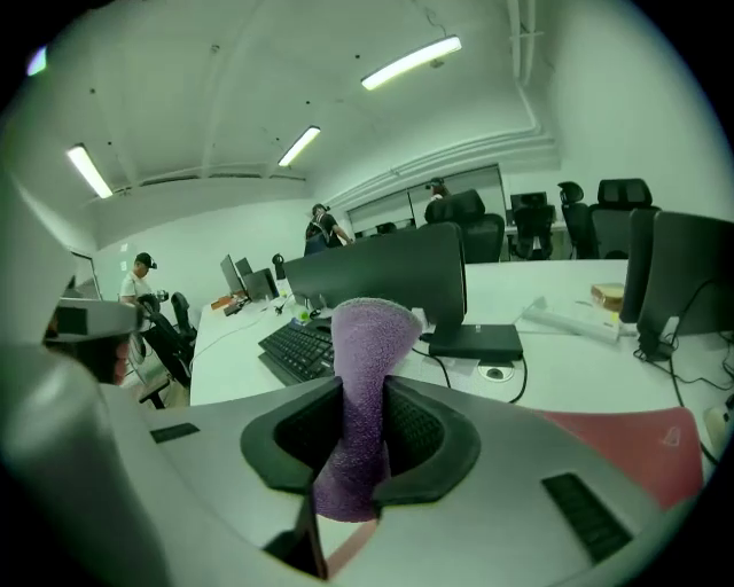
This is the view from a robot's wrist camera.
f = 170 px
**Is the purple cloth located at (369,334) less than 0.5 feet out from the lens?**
Yes.

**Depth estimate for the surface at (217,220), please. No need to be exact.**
9 feet.

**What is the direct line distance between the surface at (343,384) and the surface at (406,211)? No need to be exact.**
13 feet.

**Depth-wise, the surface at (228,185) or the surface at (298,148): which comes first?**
The surface at (298,148).

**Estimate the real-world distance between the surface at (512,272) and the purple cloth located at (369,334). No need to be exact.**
3 feet.

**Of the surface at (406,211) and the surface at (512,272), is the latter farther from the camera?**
No.

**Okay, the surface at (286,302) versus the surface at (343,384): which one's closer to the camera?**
The surface at (343,384).

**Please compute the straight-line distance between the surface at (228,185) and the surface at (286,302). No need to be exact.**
13 feet.

